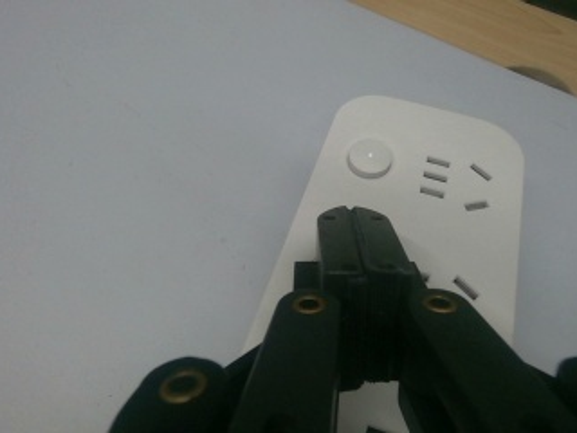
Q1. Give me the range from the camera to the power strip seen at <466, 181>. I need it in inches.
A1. 4.9 in

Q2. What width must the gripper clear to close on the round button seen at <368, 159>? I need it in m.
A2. 0.015 m

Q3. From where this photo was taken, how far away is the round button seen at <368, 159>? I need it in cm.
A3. 12.5 cm

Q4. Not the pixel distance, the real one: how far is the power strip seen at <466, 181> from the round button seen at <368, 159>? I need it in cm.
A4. 3.2 cm

